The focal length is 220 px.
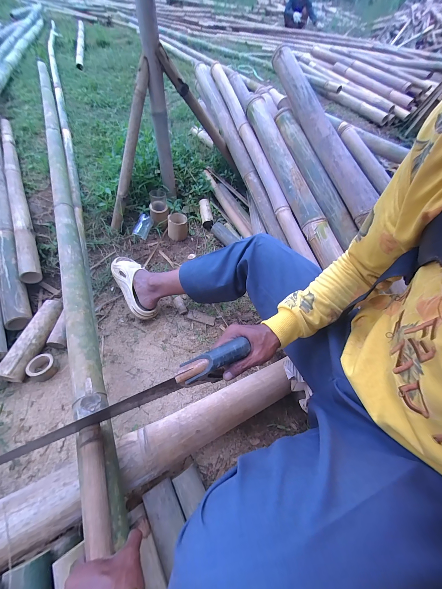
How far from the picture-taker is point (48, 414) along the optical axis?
0.538m

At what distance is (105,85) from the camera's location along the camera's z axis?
1.566 m

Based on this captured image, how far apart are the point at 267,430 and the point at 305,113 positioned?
3.338 feet

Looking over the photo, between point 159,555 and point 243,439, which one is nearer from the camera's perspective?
point 159,555

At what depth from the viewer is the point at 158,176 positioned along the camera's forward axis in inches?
39.02

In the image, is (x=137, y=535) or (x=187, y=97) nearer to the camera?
(x=137, y=535)

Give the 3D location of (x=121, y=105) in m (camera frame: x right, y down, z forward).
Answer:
(-0.645, -1.220, 1.404)

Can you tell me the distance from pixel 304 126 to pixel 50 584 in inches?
49.00

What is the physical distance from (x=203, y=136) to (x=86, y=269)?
3.047ft

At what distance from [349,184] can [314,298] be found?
51.7 centimetres

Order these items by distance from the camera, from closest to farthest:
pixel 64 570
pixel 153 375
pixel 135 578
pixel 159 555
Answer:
pixel 135 578 < pixel 64 570 < pixel 159 555 < pixel 153 375

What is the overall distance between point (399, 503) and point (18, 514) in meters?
0.501

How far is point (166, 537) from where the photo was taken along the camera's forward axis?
39.2cm

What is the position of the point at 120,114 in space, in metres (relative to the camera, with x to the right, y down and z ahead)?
(-0.627, -1.123, 1.355)

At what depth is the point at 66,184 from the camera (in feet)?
2.729

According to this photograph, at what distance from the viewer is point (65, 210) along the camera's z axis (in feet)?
2.331

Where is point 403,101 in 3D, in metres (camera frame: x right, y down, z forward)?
(1.330, -1.405, 1.583)

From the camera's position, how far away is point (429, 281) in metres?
0.208

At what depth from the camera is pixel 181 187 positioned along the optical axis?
101.5 centimetres

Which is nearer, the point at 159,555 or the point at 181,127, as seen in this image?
the point at 159,555

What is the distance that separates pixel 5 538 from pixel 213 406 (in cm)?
35.8

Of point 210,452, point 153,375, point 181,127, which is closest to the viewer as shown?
point 210,452

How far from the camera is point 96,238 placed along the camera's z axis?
2.949 ft
